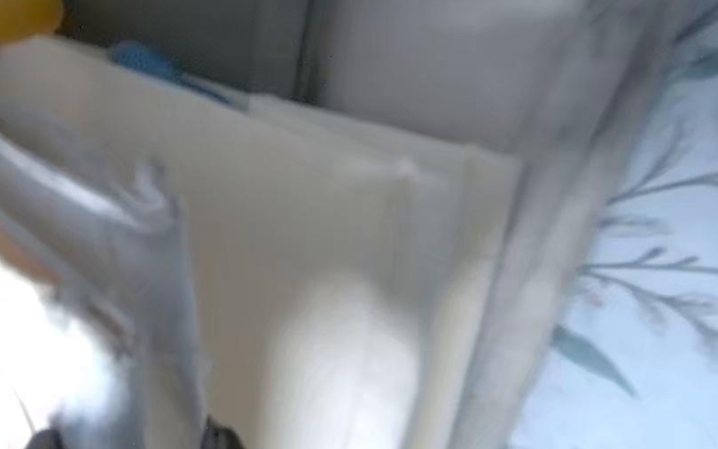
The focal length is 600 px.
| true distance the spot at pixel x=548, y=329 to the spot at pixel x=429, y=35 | 7.6 cm |
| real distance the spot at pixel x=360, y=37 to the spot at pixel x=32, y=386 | 11.3 cm |
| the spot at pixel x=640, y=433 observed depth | 19.1 cm |
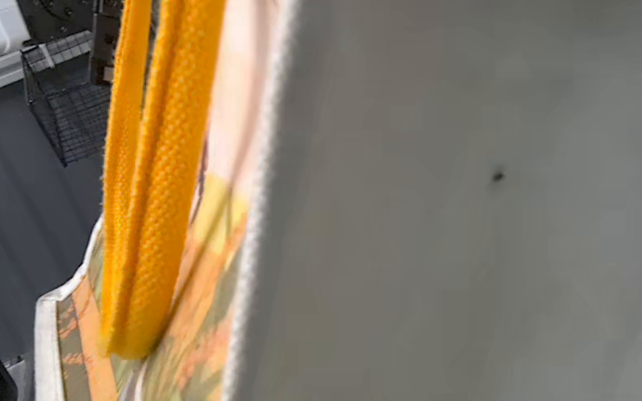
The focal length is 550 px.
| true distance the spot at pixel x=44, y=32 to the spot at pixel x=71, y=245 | 46.9 cm |
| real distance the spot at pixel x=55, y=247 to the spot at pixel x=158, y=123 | 72.3 cm |
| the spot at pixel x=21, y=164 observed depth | 76.1 cm |
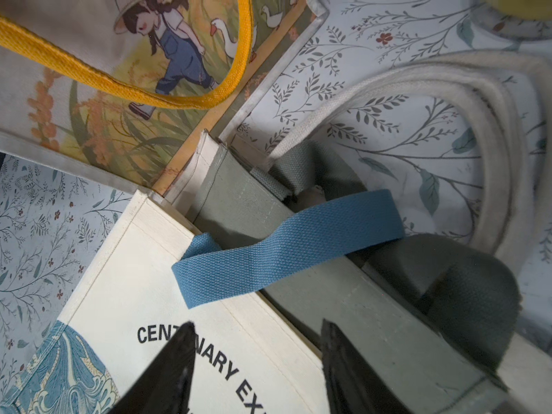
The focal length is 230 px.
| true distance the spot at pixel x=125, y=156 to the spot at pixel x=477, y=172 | 34.0 cm |
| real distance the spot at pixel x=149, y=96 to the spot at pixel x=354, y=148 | 20.0 cm |
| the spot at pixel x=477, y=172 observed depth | 21.1 cm |
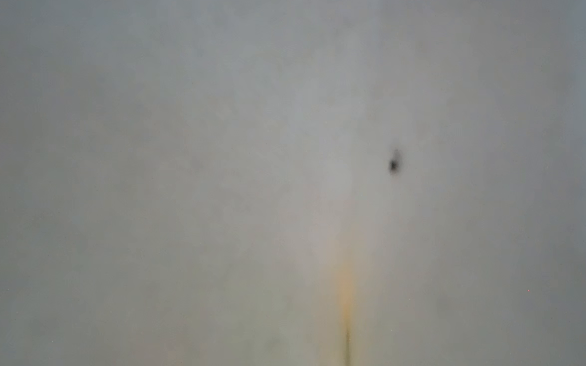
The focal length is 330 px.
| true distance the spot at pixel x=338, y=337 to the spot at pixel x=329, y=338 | 0.2 cm |
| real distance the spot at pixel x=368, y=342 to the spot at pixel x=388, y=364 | 0.4 cm |
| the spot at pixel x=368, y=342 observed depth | 5.0 cm |
